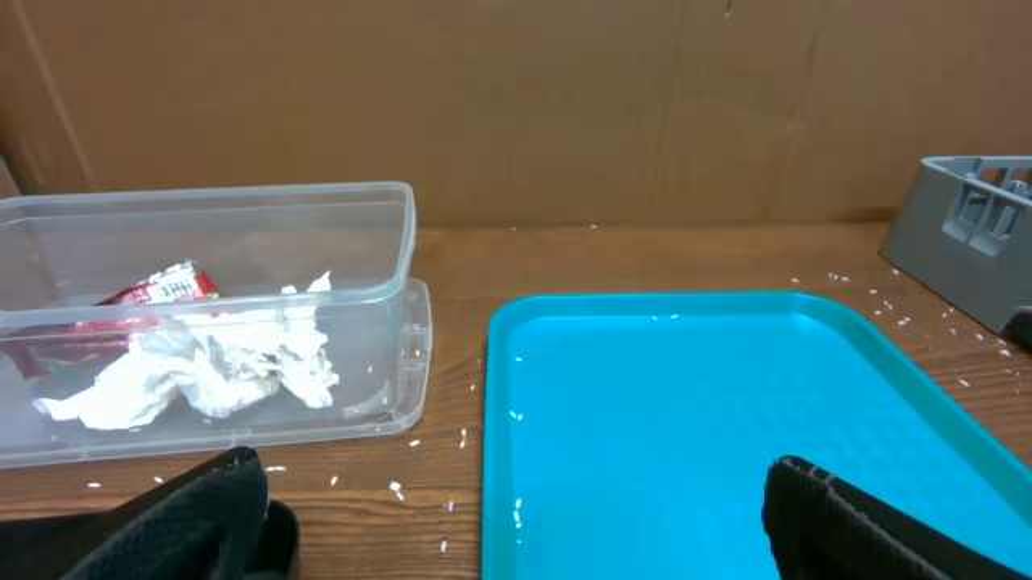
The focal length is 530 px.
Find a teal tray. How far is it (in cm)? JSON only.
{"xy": [661, 389], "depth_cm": 36.9}
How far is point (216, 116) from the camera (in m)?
0.548
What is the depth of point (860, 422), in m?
0.340
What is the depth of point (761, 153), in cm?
59.2
